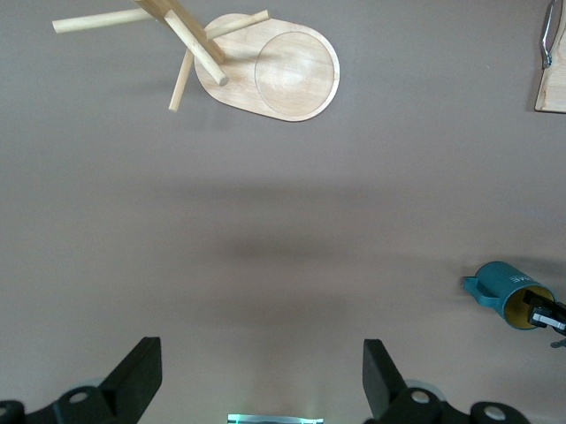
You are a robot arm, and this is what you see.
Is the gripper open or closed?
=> The gripper is open, with its two black fingers spread wide apart.
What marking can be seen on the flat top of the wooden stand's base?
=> There is a round, circular outline on the flat wooden surface.
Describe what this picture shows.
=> A robot's black gripper fingers reach over a plain grey surface that holds a wooden stand with pegs, a teal mug on its side with a black object at its mouth, and part of a wooden item with a metal handle.
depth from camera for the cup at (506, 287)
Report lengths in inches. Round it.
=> 21 inches.
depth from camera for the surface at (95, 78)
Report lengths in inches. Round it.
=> 21 inches.
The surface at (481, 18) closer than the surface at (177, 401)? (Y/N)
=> Y
